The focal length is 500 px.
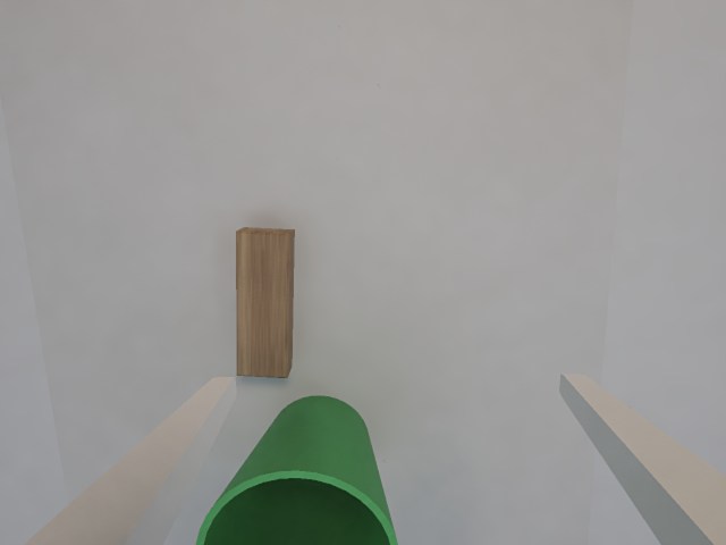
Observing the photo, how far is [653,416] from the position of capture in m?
0.272

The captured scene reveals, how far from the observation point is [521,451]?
276 millimetres

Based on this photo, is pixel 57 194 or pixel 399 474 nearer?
pixel 57 194

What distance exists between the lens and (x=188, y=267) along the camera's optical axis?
25.7 centimetres

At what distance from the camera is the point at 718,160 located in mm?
243

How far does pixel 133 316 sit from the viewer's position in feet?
0.862

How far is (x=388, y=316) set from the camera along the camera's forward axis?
0.856 feet

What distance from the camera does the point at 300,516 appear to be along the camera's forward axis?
25.7 centimetres

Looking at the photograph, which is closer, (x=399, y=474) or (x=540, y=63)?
(x=540, y=63)

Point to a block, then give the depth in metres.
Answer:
(264, 301), 0.242 metres

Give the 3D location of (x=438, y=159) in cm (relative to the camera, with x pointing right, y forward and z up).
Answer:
(3.7, 24.4, 5.6)

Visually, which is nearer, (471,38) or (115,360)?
(471,38)

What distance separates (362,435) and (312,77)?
0.575 ft

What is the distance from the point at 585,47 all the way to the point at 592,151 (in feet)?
0.158

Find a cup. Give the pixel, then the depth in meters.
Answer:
(301, 504), 0.264 meters

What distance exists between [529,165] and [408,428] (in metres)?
0.153

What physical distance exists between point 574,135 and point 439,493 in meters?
0.205

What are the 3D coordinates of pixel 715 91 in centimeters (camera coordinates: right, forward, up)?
(16.8, 23.6, 8.6)

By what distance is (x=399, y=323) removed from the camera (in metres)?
0.262
